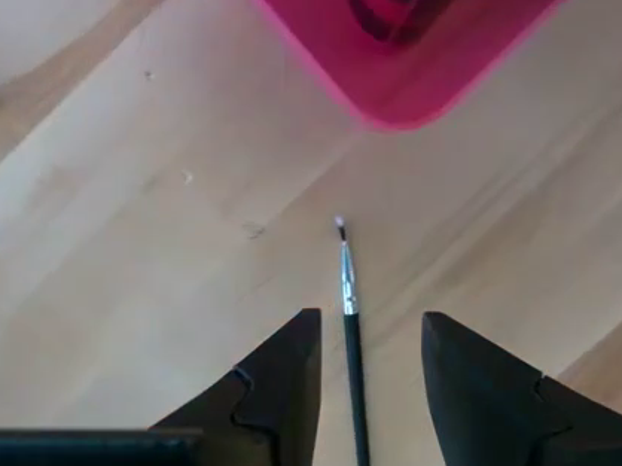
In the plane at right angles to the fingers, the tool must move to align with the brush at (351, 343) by 0.0 in to the left and 1.9 in down.
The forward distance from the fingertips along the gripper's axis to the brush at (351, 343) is 3.3 in.
